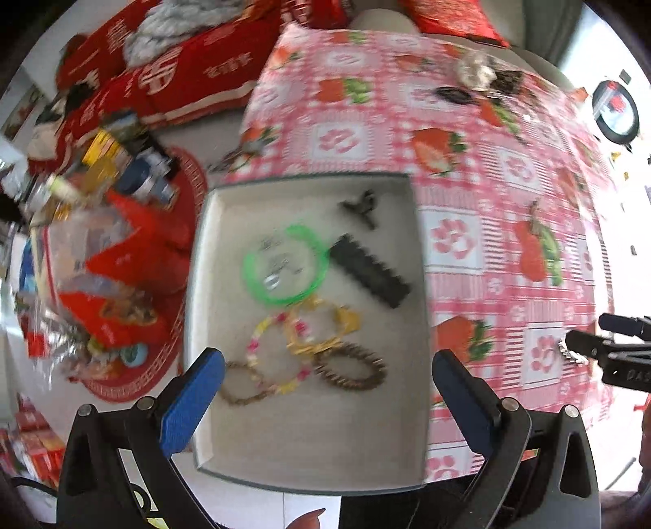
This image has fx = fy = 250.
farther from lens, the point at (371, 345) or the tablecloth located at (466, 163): The tablecloth located at (466, 163).
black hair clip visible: 1.
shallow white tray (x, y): (310, 440)
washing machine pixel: No washing machine in this image.
